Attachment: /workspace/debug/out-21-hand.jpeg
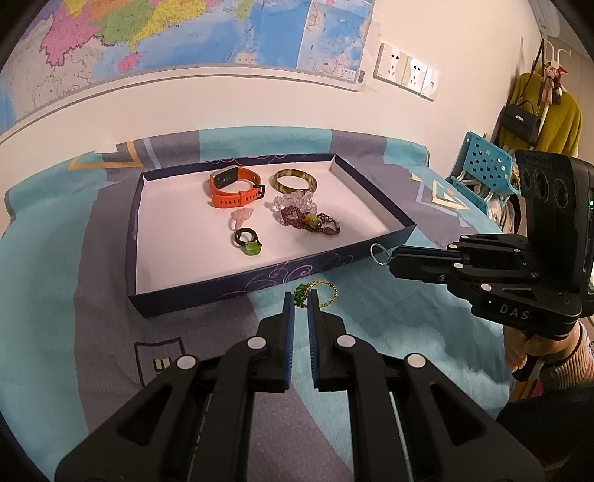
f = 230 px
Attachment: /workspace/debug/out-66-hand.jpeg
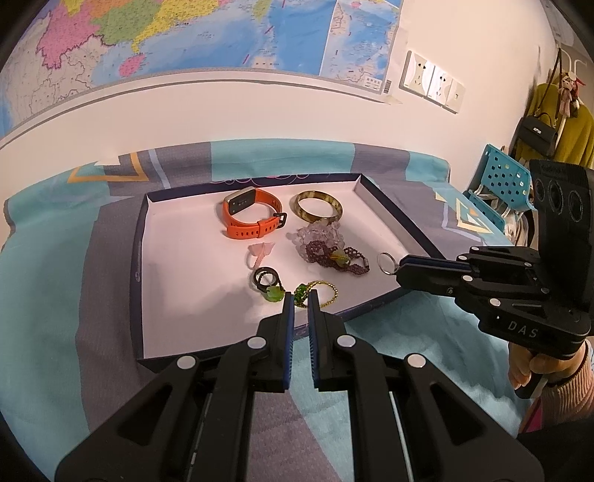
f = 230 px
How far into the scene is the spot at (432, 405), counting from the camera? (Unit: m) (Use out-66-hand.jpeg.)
0.044 m

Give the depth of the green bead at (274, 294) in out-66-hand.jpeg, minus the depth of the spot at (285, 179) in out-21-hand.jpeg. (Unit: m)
-0.143 m

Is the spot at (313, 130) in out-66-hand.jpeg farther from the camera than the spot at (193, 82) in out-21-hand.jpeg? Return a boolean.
True

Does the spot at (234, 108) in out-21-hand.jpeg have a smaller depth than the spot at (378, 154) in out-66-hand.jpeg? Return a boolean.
True

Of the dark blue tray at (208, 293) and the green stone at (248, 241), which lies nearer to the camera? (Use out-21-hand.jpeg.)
The dark blue tray

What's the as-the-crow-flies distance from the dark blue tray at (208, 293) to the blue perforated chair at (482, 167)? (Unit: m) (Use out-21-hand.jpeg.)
0.981 m

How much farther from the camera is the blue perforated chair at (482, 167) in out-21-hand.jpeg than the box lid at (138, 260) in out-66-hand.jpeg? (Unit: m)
0.484 m

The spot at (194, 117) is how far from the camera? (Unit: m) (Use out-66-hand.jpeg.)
0.266 m

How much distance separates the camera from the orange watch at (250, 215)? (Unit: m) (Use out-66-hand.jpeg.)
0.255 m

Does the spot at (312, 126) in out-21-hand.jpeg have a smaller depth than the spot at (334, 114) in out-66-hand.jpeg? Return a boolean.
False

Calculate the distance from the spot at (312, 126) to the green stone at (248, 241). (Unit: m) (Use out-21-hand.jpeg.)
0.305 m

